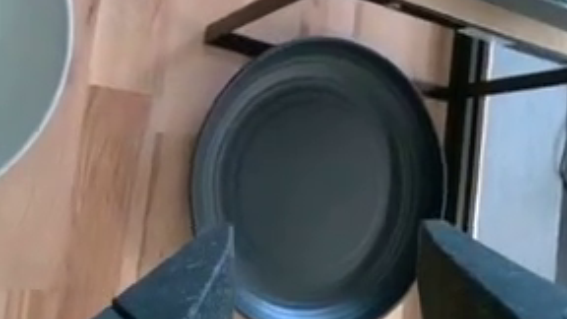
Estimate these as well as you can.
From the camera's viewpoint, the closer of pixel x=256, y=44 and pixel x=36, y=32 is pixel x=36, y=32.
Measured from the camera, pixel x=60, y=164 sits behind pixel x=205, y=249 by ten inches.
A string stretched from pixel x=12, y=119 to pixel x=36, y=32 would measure two inches.
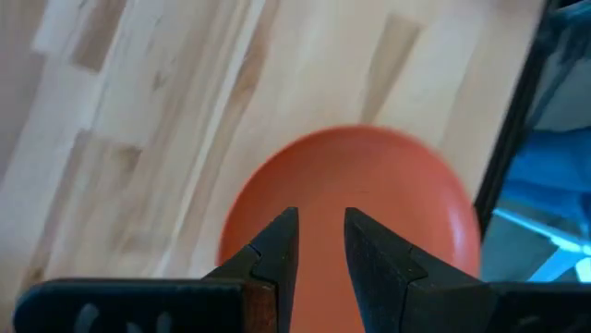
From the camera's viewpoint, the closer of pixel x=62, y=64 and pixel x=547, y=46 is pixel x=62, y=64.
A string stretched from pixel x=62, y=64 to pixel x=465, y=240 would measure thirteen inches.
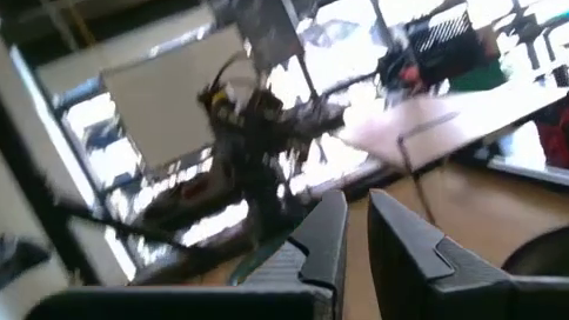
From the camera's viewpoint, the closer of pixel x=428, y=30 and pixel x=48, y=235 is pixel x=48, y=235.
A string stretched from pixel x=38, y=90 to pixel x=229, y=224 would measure one hundred three inches.
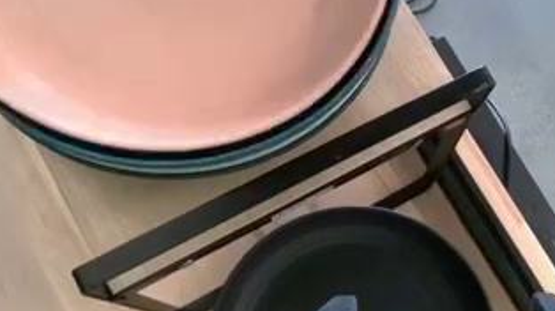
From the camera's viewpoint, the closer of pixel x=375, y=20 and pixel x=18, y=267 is pixel x=375, y=20.
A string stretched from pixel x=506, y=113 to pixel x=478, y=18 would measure eleven inches.
